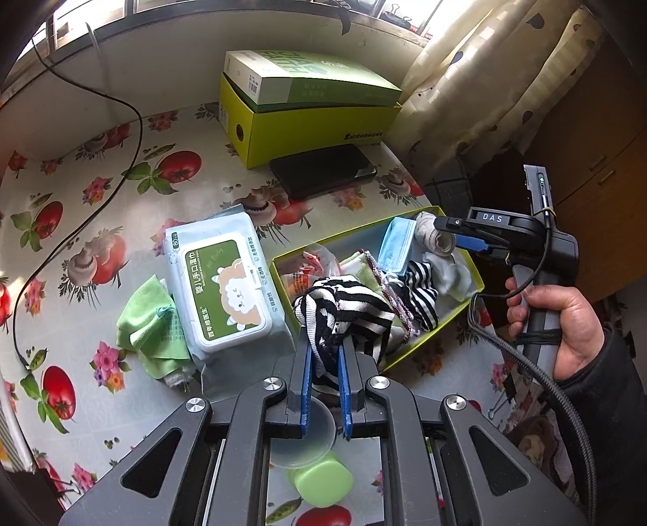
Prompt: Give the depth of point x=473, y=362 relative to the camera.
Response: 12.3 in

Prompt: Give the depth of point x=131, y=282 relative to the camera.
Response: 8.7 in

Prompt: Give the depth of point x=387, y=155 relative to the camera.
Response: 16.8 in

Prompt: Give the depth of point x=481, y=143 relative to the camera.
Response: 25.3 in

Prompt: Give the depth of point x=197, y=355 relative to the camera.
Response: 6.7 in

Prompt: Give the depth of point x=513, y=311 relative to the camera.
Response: 7.6 in

